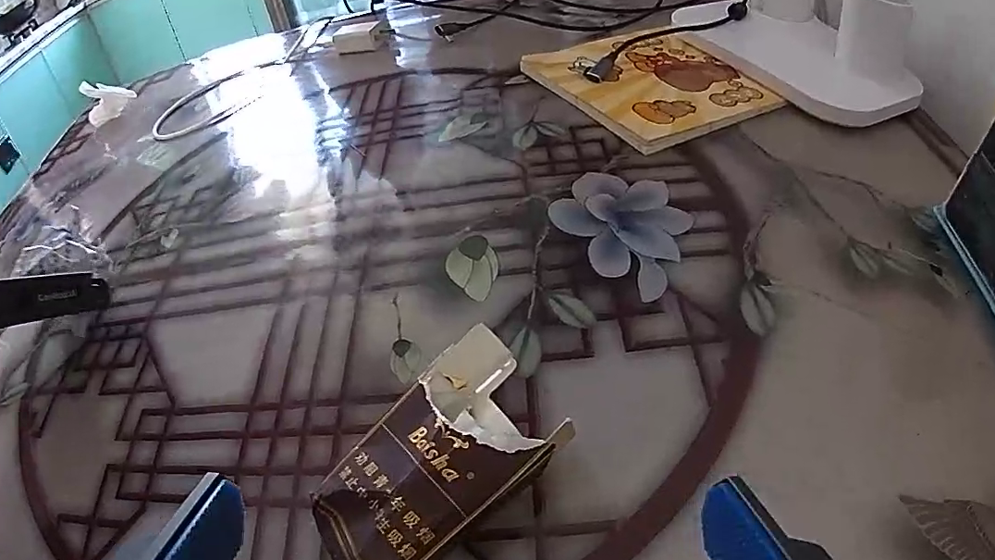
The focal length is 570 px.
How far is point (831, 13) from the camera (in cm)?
39.9
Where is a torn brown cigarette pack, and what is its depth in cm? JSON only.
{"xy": [438, 468], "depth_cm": 17.2}
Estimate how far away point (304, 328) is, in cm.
26.5
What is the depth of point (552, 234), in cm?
28.0
